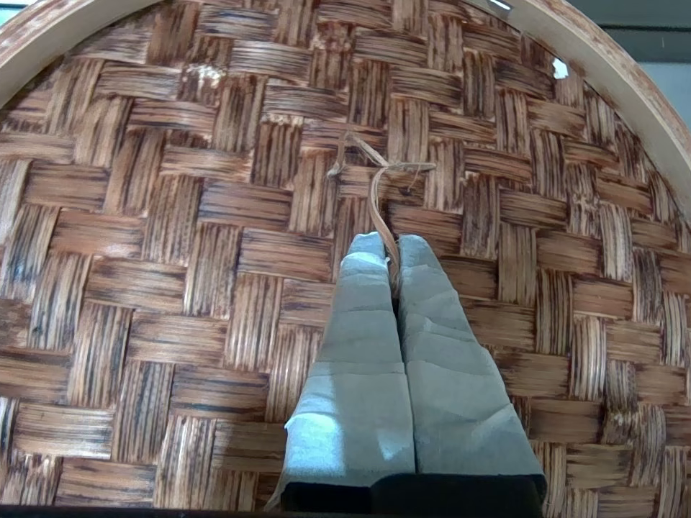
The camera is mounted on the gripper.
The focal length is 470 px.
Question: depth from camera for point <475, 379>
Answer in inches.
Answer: 3.3 in.

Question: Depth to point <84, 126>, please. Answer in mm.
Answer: 151 mm.

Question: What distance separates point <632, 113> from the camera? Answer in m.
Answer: 0.178 m.

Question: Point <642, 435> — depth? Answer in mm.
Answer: 154 mm.

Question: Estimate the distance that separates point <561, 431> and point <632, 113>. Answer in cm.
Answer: 12.2 cm.

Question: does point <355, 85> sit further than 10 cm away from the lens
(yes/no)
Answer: Yes.

